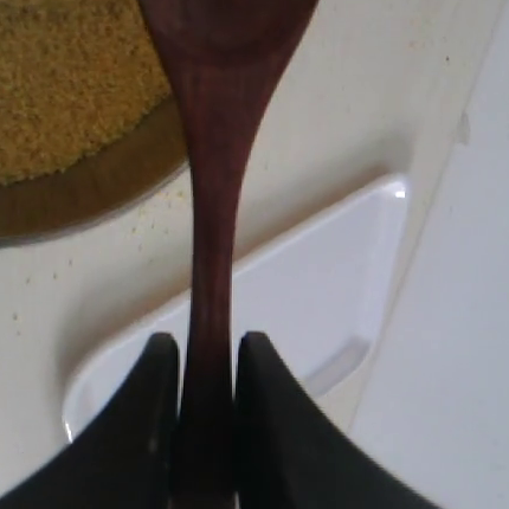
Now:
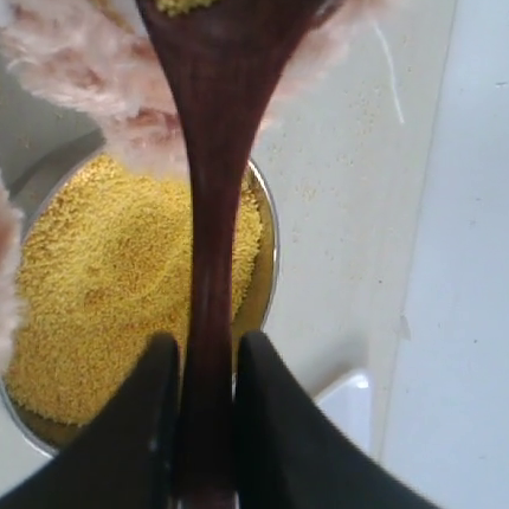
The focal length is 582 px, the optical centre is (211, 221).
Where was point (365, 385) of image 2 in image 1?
[402, 195]
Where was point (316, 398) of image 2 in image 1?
[336, 205]
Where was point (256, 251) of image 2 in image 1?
out of view
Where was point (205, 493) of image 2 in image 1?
moved
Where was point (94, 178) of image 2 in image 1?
out of view
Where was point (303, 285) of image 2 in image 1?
[345, 43]
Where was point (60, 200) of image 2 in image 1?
out of view
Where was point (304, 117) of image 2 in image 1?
out of view
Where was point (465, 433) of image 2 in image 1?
out of view
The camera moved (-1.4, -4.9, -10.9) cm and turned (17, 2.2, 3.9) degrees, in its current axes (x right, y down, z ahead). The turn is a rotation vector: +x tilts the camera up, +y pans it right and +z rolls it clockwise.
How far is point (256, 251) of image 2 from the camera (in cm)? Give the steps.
Same point in image 1: out of view, so can't triangulate
Depth ≈ 27.9 cm
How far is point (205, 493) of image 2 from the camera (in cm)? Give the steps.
Same point in image 1: it moved, so can't triangulate
Depth ≈ 9.6 cm
